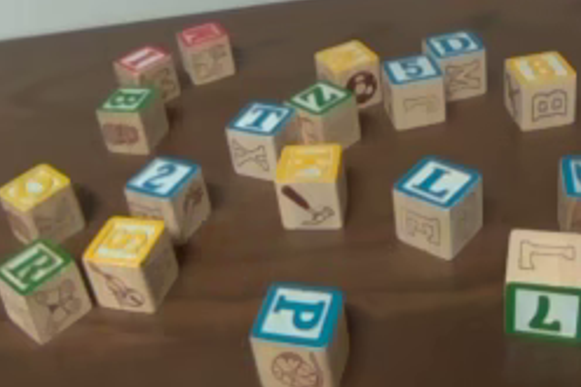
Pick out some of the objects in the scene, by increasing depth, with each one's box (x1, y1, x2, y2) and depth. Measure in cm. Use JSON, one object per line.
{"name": "wooden alphabet block", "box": [394, 157, 483, 260], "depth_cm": 33.1}
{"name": "wooden alphabet block", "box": [274, 143, 347, 230], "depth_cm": 36.2}
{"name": "wooden alphabet block", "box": [124, 157, 211, 244], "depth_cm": 37.0}
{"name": "wooden alphabet block", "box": [227, 101, 298, 181], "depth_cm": 40.4}
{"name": "wooden alphabet block", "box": [504, 52, 576, 131], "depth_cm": 40.7}
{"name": "wooden alphabet block", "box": [288, 82, 361, 148], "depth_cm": 41.2}
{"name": "wooden alphabet block", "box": [382, 56, 445, 131], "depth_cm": 42.8}
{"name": "wooden alphabet block", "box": [424, 30, 487, 101], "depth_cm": 44.2}
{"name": "wooden alphabet block", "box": [98, 87, 169, 155], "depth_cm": 44.8}
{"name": "wooden alphabet block", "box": [314, 40, 382, 108], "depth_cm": 44.9}
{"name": "wooden alphabet block", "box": [178, 21, 237, 84], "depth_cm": 51.7}

